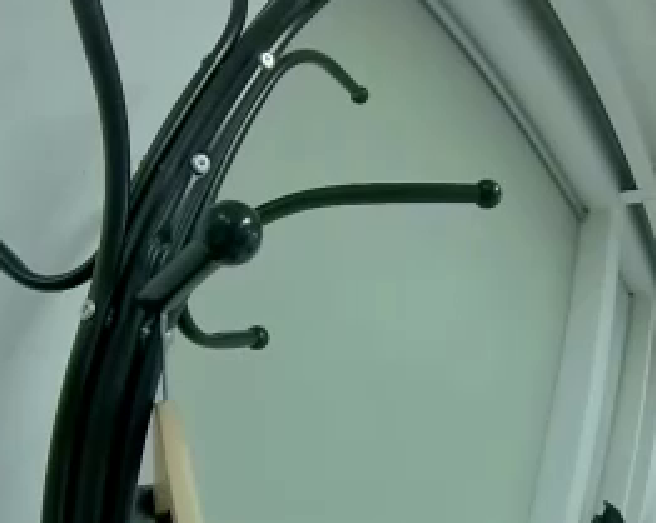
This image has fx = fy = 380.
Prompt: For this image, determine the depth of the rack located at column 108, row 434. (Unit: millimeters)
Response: ~197 mm

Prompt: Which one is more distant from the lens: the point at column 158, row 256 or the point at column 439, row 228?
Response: The point at column 439, row 228

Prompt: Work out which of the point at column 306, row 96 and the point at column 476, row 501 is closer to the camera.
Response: The point at column 306, row 96

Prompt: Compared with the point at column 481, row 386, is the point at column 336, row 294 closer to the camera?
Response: Yes

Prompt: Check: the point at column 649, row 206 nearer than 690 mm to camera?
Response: No

